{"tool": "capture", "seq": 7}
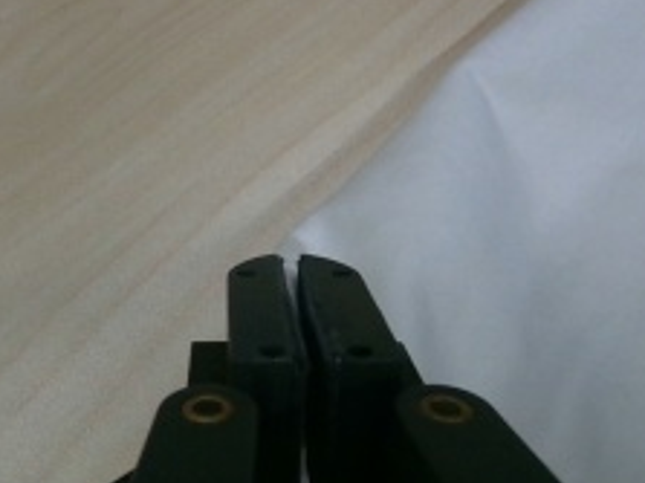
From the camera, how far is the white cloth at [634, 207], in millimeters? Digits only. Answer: 183
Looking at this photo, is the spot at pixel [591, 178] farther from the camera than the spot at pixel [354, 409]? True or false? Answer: true
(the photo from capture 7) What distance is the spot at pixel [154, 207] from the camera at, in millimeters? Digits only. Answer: 163
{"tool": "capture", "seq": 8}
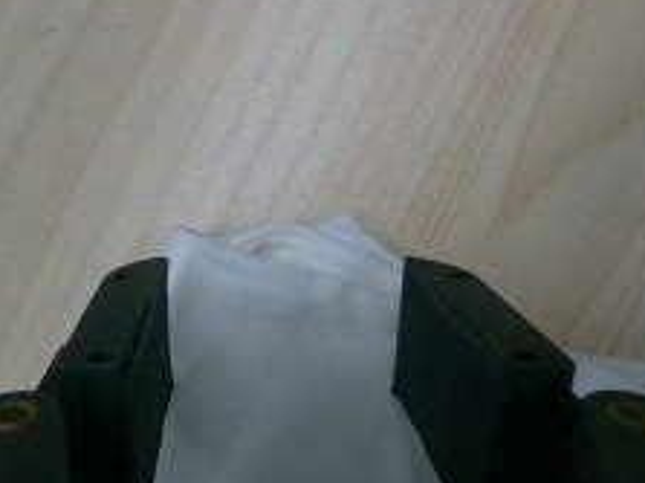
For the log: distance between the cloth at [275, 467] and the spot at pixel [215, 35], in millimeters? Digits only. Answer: 93
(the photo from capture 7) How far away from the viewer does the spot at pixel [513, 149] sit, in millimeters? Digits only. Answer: 184
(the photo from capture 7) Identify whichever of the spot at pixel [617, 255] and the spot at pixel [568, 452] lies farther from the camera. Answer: spot at pixel [617, 255]
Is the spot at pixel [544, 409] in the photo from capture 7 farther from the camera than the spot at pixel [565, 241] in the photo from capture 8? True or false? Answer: true
